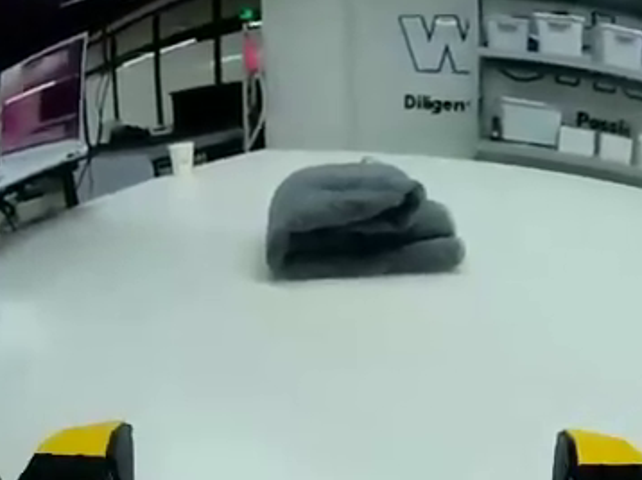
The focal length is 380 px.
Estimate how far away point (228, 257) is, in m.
0.43
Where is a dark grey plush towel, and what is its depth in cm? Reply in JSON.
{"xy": [343, 217], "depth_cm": 35.6}
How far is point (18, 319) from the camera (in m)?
0.29
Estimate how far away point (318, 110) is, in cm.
278.6
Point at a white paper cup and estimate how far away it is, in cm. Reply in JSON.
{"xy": [185, 149], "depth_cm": 93.0}
